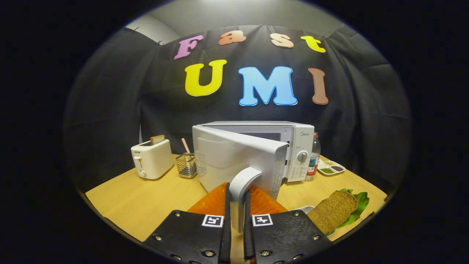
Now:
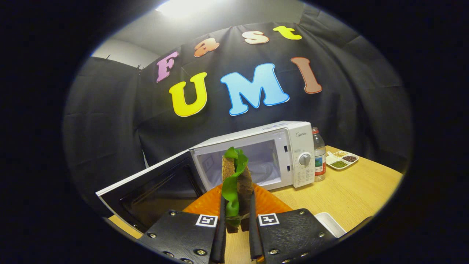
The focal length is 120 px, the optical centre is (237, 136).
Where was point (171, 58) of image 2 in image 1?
[195, 40]
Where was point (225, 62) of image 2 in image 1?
[247, 55]
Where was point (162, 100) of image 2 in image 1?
[174, 76]
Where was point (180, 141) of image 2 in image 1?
[181, 120]
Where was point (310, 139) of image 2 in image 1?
[311, 141]
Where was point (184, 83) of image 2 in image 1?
[202, 65]
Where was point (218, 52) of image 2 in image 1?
[243, 45]
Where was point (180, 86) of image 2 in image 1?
[197, 67]
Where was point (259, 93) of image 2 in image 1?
[271, 91]
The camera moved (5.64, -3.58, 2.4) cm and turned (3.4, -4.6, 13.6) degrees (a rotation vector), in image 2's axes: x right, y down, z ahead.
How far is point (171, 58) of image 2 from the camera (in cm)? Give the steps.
In image 1: (195, 40)
Lens distortion: too large to triangulate
Depth by eye ≈ 72.4 cm
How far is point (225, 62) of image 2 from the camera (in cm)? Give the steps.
In image 1: (247, 55)
Lens distortion: too large to triangulate
Depth by eye ≈ 63.7 cm
